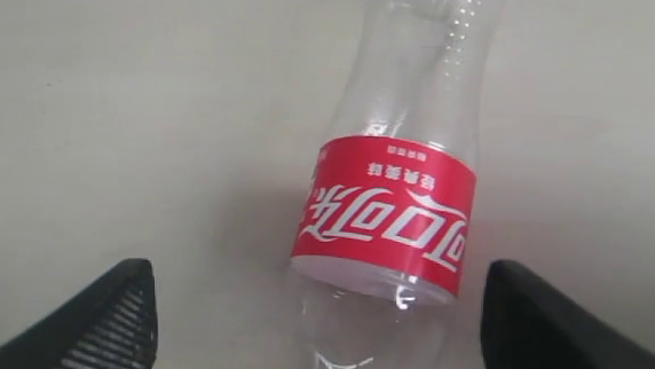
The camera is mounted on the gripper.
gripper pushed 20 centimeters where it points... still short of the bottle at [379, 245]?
No.
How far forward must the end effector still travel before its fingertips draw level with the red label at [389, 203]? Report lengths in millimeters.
About 72 millimeters, forward only.
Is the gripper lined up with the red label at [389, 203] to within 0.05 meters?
Yes.
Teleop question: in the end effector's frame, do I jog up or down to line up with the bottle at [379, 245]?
Move the gripper down.
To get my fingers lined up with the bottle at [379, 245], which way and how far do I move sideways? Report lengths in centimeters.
Around 2.0 centimeters to the right.
